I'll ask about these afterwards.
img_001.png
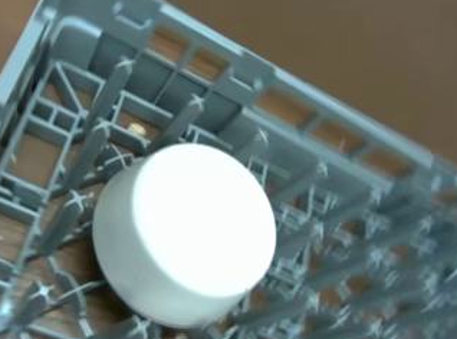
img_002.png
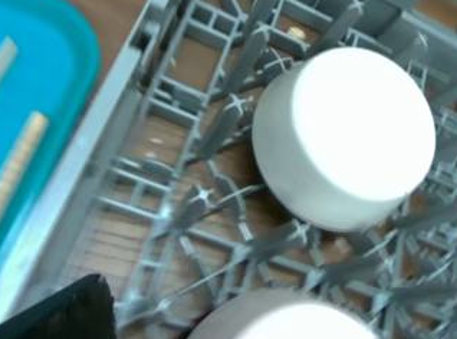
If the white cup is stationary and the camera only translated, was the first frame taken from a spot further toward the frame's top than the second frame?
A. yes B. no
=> A
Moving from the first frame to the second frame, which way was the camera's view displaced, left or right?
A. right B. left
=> B
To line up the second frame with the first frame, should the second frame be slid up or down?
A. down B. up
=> A
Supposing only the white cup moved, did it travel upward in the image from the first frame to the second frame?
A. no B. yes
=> B
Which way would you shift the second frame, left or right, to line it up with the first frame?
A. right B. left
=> B
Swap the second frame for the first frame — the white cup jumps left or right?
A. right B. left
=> B
